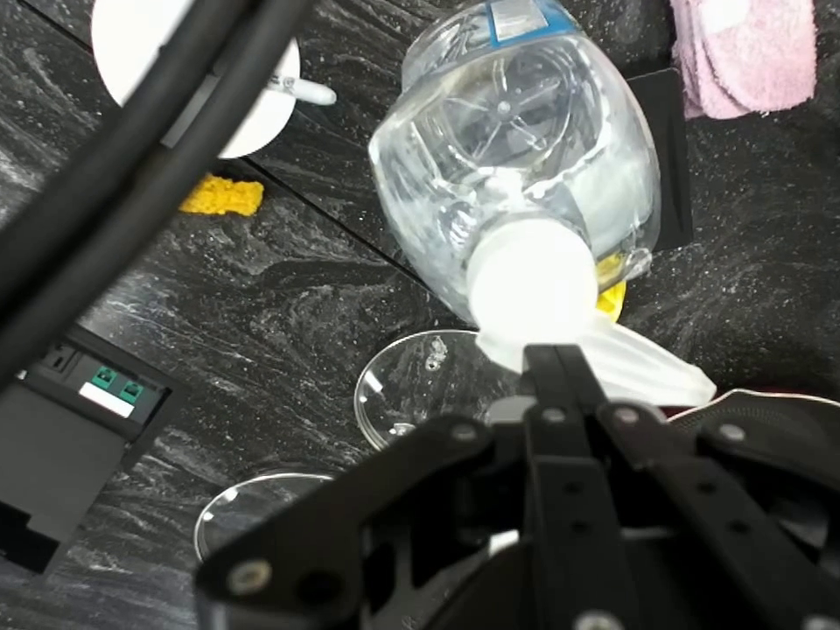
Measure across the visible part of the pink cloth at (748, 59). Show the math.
Actual size: about 8.2 cm
Opposite edges: (675, 59), (815, 59)
Apparent size = 815 - 675 = 140 px
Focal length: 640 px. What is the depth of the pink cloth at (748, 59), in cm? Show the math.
Depth = focal length * actual size / apparent size = 640 * 8.2 / 140 = 37.5 cm
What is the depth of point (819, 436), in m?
0.547
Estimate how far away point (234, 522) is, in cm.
69.1
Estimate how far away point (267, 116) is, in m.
0.389
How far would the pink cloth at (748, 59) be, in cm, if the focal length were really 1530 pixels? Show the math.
Depth = focal length * actual size / apparent size = 1530 * 8.2 / 140 = 89.6 cm
